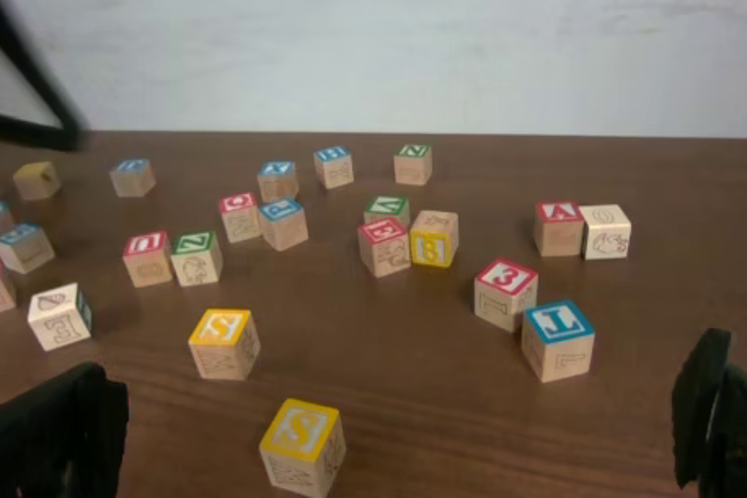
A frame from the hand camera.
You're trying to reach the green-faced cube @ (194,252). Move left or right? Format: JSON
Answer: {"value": "left"}
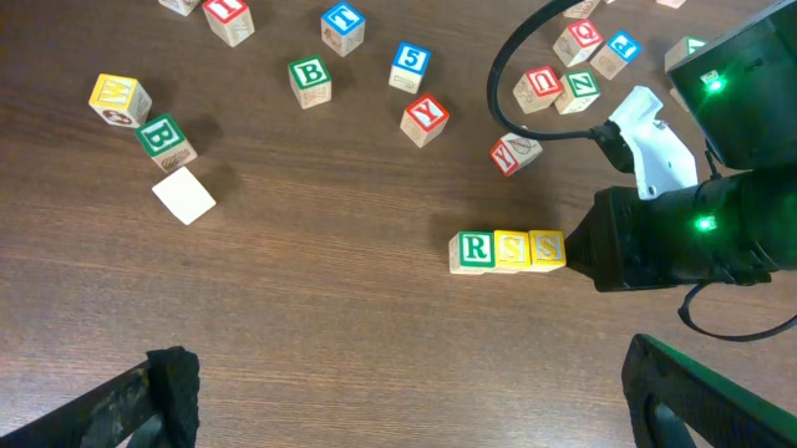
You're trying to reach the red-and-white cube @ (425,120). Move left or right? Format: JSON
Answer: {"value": "right"}
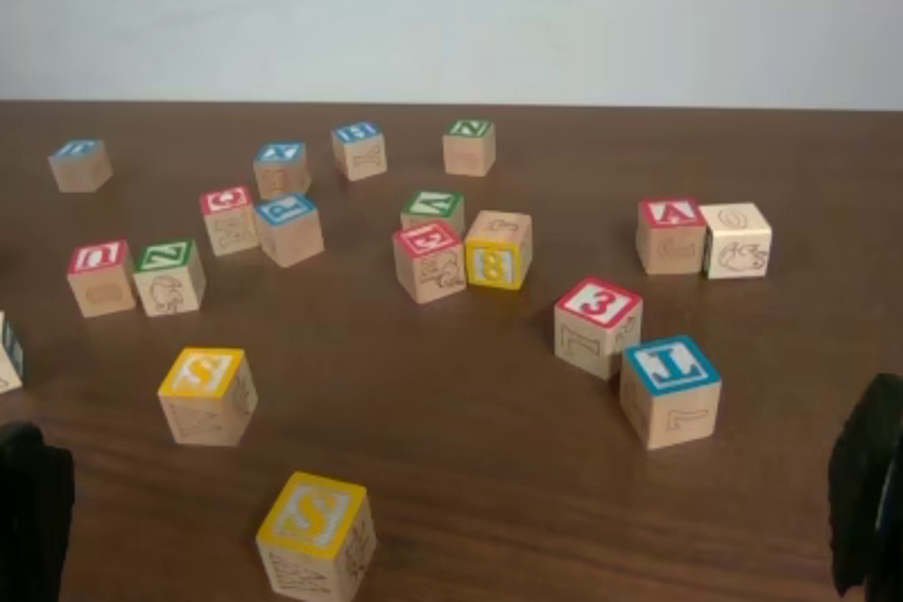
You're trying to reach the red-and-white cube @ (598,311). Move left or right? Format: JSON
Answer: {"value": "right"}
